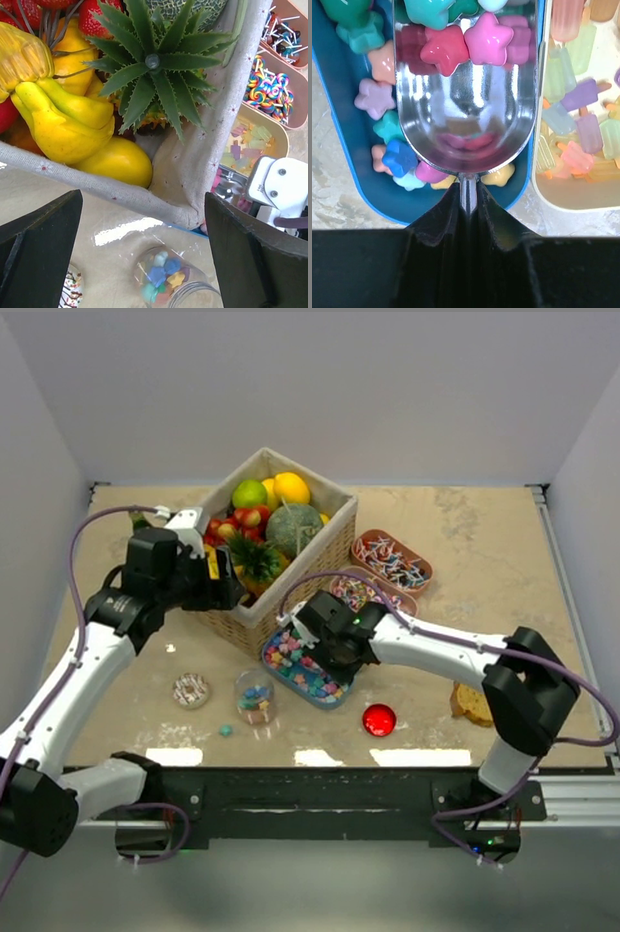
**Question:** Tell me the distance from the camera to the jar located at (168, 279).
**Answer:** 26.8 centimetres.

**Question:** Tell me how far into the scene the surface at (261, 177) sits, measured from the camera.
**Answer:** 20.9 centimetres.

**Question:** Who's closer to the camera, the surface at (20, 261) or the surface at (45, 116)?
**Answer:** The surface at (20, 261).

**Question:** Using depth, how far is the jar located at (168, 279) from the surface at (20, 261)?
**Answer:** 22.1 centimetres.

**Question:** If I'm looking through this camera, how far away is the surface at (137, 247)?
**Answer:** 34.7 centimetres.

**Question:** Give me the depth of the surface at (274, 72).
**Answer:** 41.7 centimetres.

